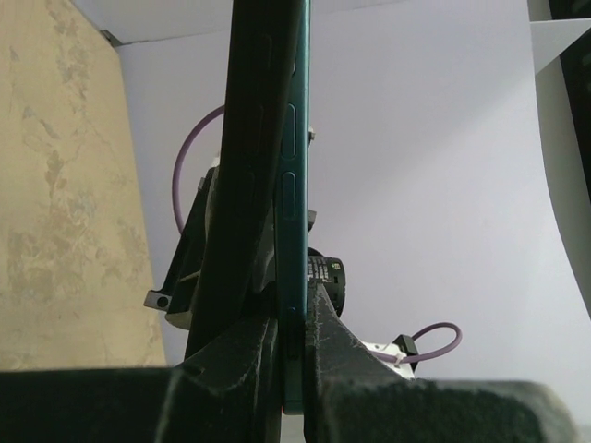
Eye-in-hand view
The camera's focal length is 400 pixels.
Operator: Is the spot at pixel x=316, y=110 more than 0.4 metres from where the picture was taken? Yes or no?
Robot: yes
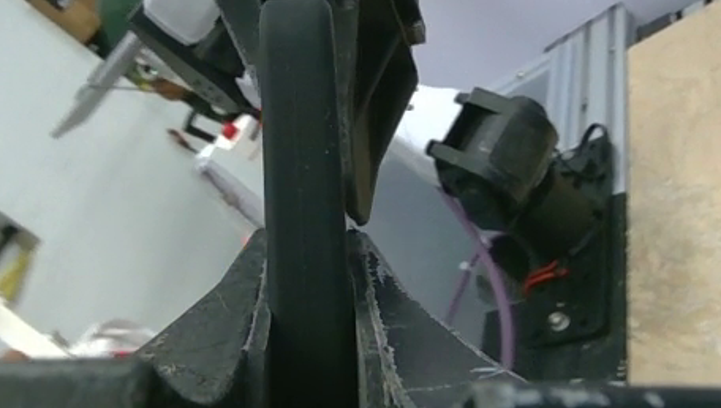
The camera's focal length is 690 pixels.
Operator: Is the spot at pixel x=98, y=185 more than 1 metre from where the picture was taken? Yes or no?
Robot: yes
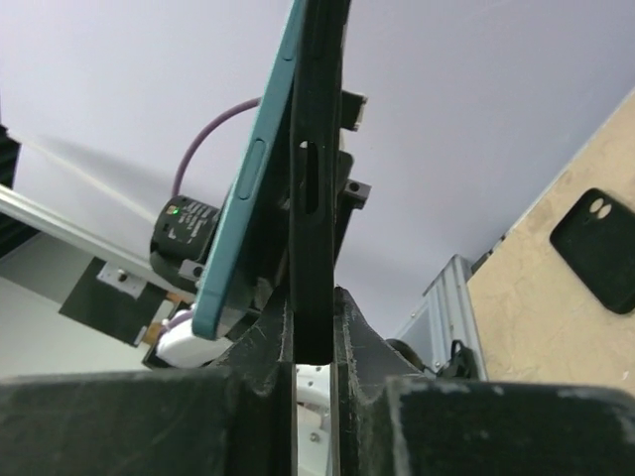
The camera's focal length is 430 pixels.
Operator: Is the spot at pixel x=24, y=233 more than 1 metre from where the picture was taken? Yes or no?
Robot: yes
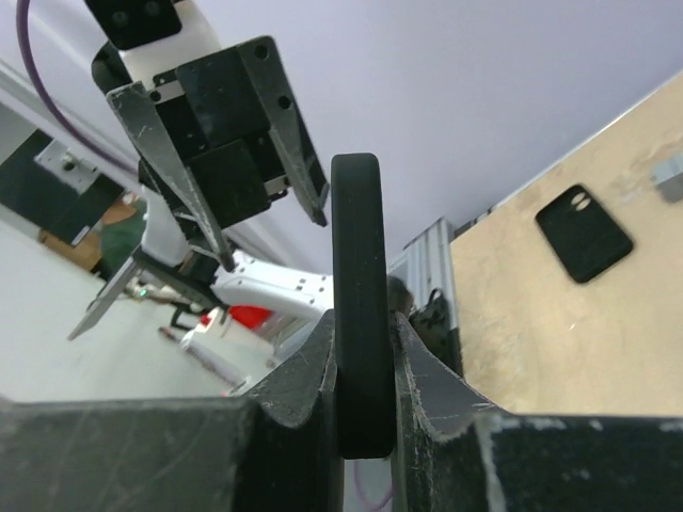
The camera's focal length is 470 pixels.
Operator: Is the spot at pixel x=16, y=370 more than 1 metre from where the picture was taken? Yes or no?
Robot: yes
